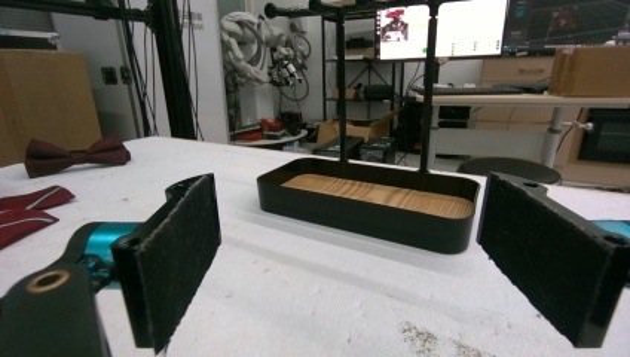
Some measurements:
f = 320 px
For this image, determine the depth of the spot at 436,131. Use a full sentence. The camera sees the spot at 436,131 at a depth of 1.75m.
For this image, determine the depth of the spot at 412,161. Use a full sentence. The camera sees the spot at 412,161 at a depth of 2.58m.
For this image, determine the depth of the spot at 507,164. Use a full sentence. The camera sees the spot at 507,164 at a depth of 1.14m.
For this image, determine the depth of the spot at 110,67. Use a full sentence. The camera sees the spot at 110,67 at a depth of 2.03m.
